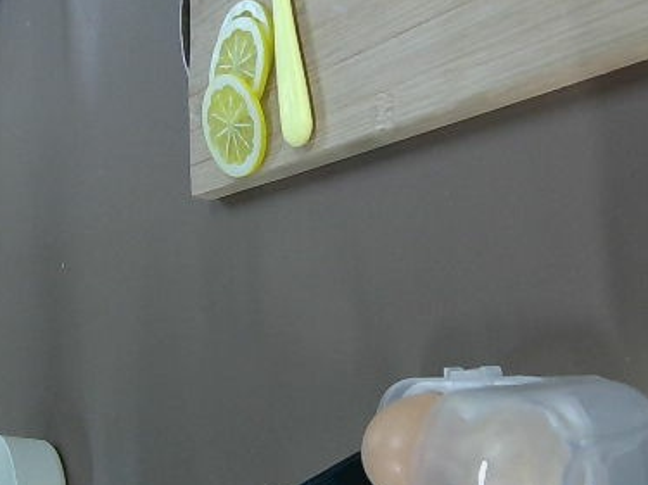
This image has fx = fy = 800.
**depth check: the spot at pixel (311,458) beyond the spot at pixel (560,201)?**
Yes.

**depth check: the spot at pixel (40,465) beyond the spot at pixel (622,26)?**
Yes.

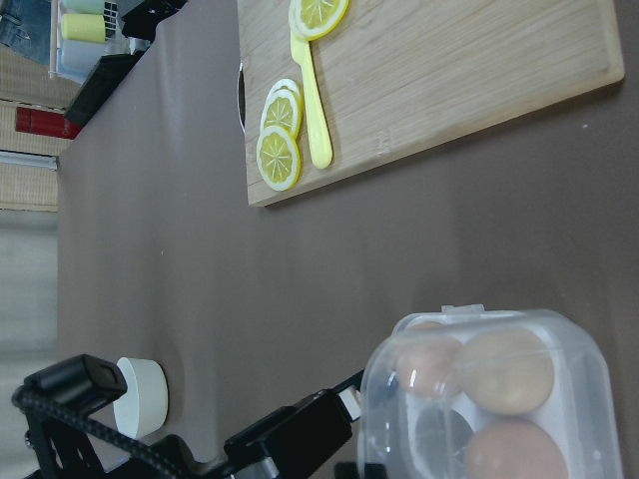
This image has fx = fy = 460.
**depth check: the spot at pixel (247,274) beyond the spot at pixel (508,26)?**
Yes.

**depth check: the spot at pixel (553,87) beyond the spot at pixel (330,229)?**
No.

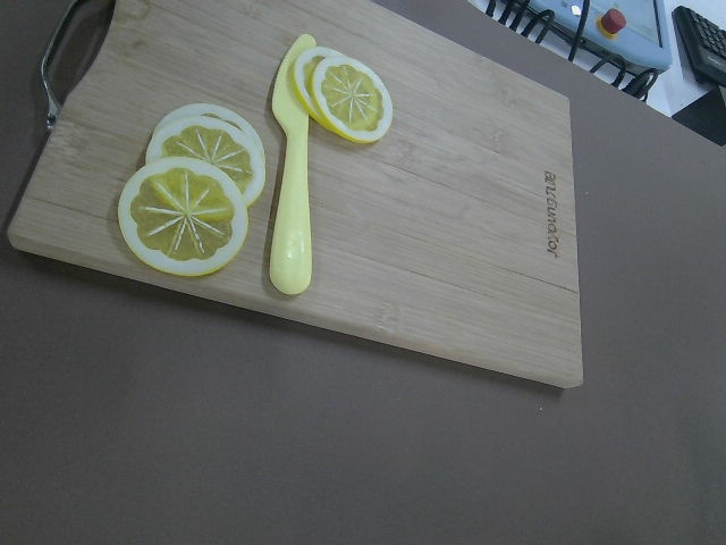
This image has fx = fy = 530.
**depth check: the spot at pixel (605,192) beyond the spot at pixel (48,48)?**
Yes.

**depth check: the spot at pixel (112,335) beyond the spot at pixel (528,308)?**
No.

